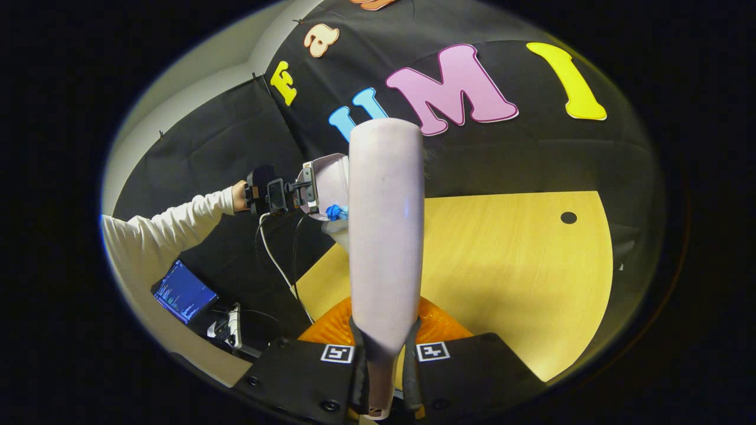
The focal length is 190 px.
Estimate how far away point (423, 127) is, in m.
0.65
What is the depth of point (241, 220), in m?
1.17
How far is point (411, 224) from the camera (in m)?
0.09
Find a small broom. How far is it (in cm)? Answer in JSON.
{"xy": [385, 230], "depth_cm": 8.3}
